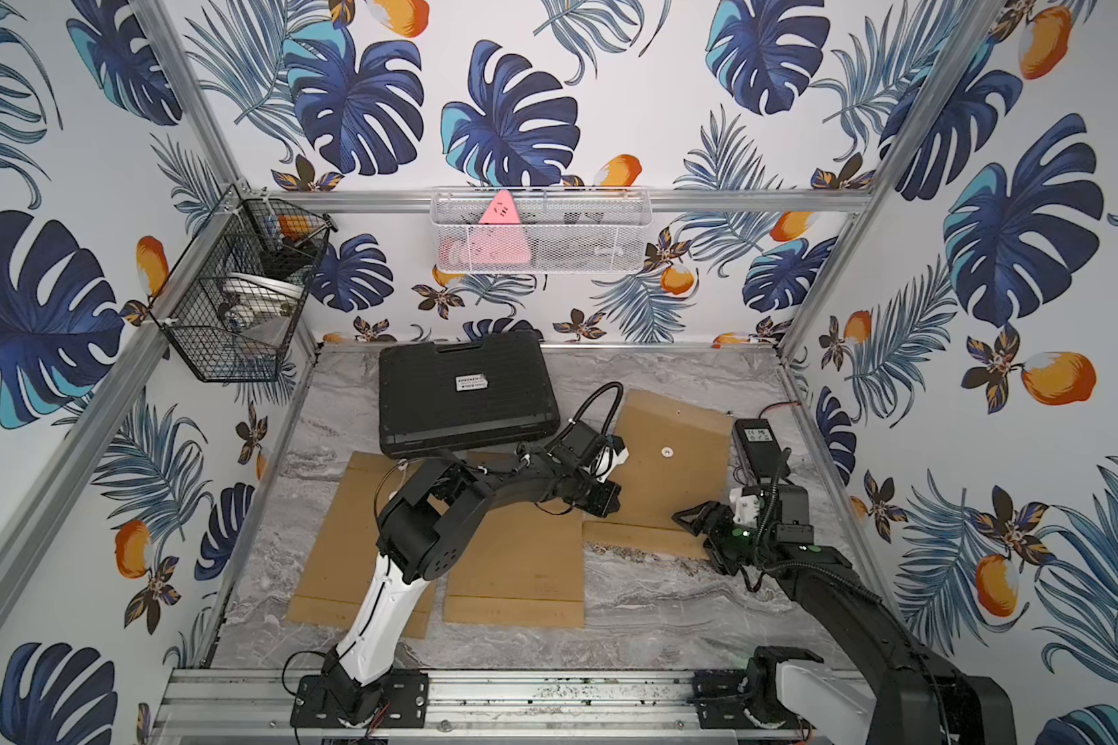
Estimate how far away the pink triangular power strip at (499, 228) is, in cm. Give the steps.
Edge pixels: (499, 191), (499, 264)
True span: about 12.9 cm
Span in pixels = 264 - 191 = 73 px
Focal length: about 500 px
Distance = focal length * true span / span in pixels = 500 * 12.9 / 73 = 88.4 cm
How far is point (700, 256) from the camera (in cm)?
107.2
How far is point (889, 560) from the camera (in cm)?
92.9
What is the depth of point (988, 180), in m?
0.728
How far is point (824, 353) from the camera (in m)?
1.123
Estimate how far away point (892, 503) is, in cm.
91.5
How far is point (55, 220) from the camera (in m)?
0.586
